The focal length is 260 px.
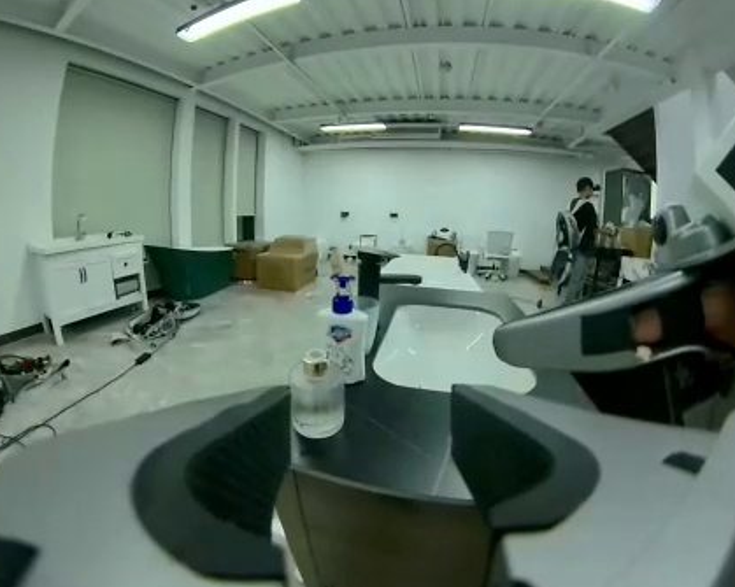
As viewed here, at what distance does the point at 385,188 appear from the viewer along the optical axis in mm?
4732

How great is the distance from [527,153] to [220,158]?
17.151 ft

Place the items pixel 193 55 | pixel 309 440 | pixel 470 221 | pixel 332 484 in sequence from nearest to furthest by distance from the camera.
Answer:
pixel 332 484, pixel 309 440, pixel 193 55, pixel 470 221

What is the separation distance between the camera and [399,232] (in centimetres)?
487.5

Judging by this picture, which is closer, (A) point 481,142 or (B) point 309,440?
(B) point 309,440

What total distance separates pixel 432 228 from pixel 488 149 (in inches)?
71.54

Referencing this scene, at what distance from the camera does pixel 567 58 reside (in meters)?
1.655

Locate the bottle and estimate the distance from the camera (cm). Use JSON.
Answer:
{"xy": [318, 395], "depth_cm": 27.7}

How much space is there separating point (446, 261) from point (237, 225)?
3.215 metres

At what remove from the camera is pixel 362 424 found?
31.7 centimetres

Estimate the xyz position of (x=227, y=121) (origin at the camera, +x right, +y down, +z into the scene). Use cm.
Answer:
(-216.1, -255.1, 323.2)

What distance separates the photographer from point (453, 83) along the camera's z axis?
268.1 cm

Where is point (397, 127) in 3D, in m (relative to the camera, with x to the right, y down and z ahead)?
(0.521, -2.902, 4.050)

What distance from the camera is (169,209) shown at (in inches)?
107.15

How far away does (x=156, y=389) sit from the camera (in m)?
1.262

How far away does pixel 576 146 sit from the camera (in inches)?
142.42

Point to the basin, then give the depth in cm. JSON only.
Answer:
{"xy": [441, 347], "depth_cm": 69.9}

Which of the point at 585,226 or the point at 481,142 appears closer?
the point at 585,226

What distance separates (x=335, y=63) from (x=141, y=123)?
7.695ft
